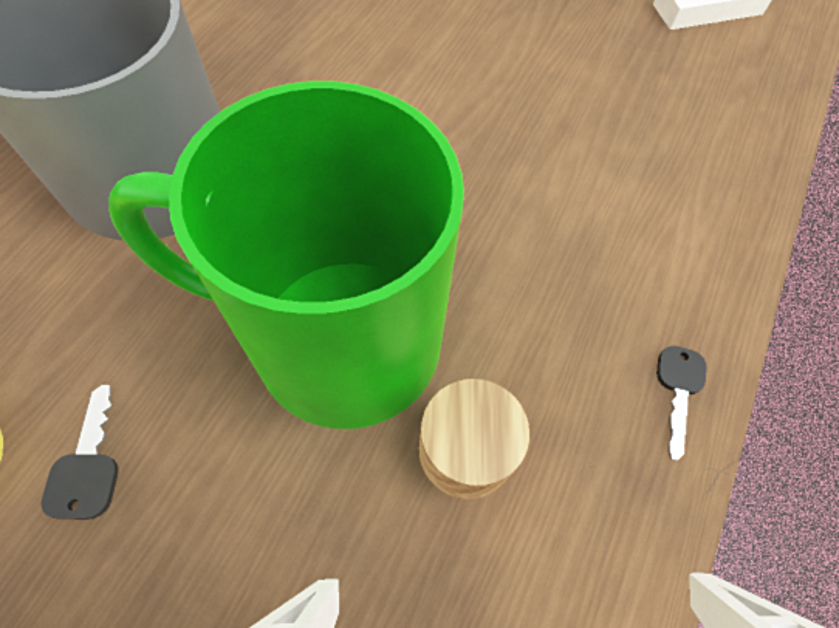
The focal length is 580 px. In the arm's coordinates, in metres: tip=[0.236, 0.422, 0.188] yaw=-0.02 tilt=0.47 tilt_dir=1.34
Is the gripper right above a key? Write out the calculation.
Key: pixel (681, 385)
Spot straight below the gripper: (466, 598)
Gap right in the image ≈ 0.094 m
Gap up in the image ≈ 0.081 m
Image right, in the arm's axes = (cos(yaw), sin(yaw)) = (cos(-0.02), sin(-0.02)) = (1.000, -0.020)
Image up, in the arm's axes = (-sin(yaw), cos(yaw)) = (0.020, 1.000)
Move = gap right · image right + gap up · image up = 0.094 · (1.000, -0.020) + 0.081 · (0.020, 1.000) = (0.096, 0.079) m
Goal = tip + move = (0.236, 0.422) + (0.096, 0.079) = (0.332, 0.501) m
Length of the move = √(0.096² + 0.079²) = 0.124 m
Lined up (within 0.02 m)? 0.124 ≥ 0.02, so no
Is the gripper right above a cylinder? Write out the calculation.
Cylinder: pixel (472, 438)
Spot straight below the gripper: (466, 598)
Gap right in the image ≈ 0.001 m
Gap up in the image ≈ 0.051 m
Image right, in the arm's axes = (cos(yaw), sin(yaw)) = (cos(-0.02), sin(-0.02)) = (1.000, -0.020)
Image up, in the arm's axes = (-sin(yaw), cos(yaw)) = (0.020, 1.000)
Move = gap right · image right + gap up · image up = 0.001 · (1.000, -0.020) + 0.051 · (0.020, 1.000) = (0.002, 0.051) m
Goal = tip + move = (0.236, 0.422) + (0.002, 0.051) = (0.238, 0.473) m
Length of the move = √(0.002² + 0.051²) = 0.051 m
Lined up (within 0.02 m)? 0.051 ≥ 0.02, so no
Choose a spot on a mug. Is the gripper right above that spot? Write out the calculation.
Mug: pixel (310, 235)
Spot straight below the gripper: (466, 598)
Gap right in the image ≈ -0.063 m
Gap up in the image ≈ 0.134 m
Image right, in the arm's axes = (cos(yaw), sin(yaw)) = (cos(-0.02), sin(-0.02)) = (1.000, -0.020)
Image up, in the arm's axes = (-sin(yaw), cos(yaw)) = (0.020, 1.000)
Move = gap right · image right + gap up · image up = -0.063 · (1.000, -0.020) + 0.134 · (0.020, 1.000) = (-0.060, 0.135) m
Goal = tip + move = (0.236, 0.422) + (-0.060, 0.135) = (0.176, 0.557) m
Length of the move = √((-0.060)² + 0.135²) = 0.148 m
Lined up (within 0.02 m)? 0.148 ≥ 0.02, so no
